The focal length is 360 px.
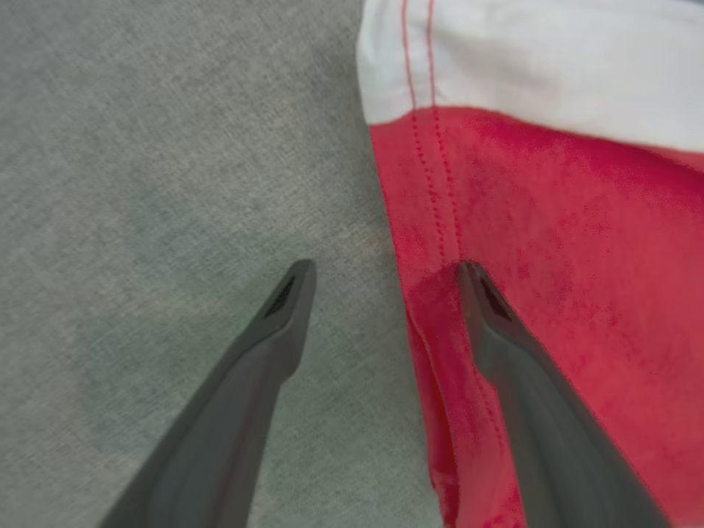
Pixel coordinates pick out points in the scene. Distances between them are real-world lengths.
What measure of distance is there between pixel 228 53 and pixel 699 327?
7.01 inches

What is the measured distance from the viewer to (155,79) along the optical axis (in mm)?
98

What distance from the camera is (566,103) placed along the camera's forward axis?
0.101 m

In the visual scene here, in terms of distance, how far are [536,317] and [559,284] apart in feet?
0.043

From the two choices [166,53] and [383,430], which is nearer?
[166,53]

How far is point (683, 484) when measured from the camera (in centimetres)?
12.6

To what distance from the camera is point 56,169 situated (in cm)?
10.0

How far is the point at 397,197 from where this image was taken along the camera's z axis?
0.105 m

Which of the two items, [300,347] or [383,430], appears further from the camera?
[383,430]

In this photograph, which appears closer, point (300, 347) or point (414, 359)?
point (300, 347)

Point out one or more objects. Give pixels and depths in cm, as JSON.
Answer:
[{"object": "red cloth", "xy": [640, 292], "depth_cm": 11.3}]

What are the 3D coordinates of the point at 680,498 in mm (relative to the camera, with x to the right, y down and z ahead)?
(128, 92, 127)

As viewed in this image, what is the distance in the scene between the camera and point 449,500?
122mm

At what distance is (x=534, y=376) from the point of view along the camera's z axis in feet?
0.222

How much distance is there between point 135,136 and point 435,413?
4.86 inches

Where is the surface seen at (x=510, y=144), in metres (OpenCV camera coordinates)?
(0.048, -0.037, 0.105)

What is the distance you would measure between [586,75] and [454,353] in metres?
0.093

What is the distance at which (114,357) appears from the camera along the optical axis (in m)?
0.109
